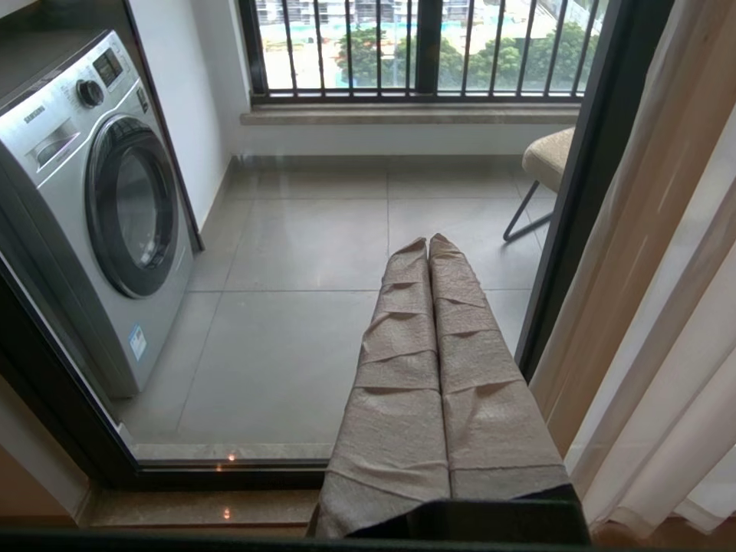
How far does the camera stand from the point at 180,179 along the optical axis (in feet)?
4.574

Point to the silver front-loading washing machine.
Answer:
(85, 207)

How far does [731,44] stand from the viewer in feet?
0.987

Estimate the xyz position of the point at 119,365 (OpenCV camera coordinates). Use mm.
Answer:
(-545, 196, 1100)

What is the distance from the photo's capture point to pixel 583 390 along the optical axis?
50.5 cm

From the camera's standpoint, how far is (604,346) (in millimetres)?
458

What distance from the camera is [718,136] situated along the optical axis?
1.119 ft

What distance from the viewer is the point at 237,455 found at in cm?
109.4

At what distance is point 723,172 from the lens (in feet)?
1.197

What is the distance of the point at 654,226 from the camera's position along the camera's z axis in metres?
0.373
